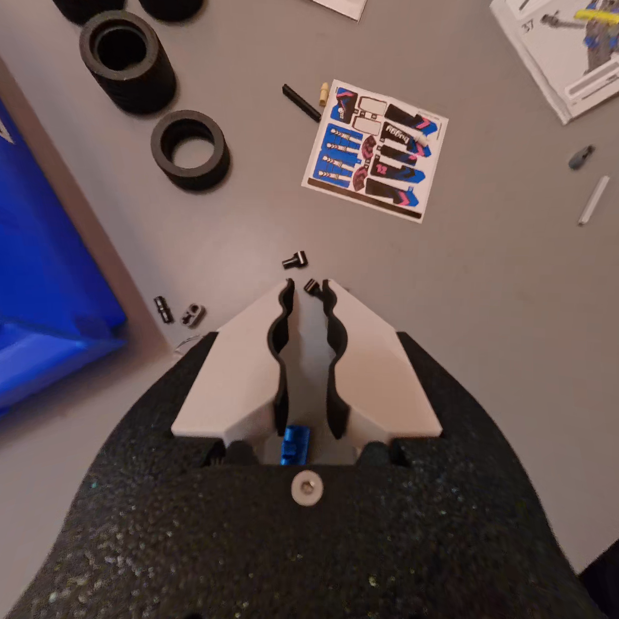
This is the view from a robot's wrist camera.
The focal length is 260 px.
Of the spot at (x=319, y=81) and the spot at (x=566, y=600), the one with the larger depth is the spot at (x=319, y=81).
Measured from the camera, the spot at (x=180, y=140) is 6.5 inches away.
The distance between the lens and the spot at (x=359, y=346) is 3.5 inches.
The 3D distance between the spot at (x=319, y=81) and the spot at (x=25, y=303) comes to 8.0 inches.
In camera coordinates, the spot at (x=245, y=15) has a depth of 6.9 inches.
